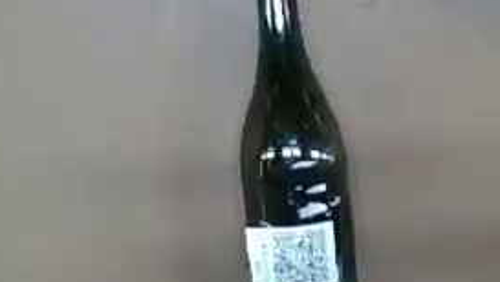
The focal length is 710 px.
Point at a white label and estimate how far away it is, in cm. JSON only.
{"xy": [293, 259], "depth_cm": 54.0}
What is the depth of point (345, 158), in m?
0.560
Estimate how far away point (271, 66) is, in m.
0.542
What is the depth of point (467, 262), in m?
0.640
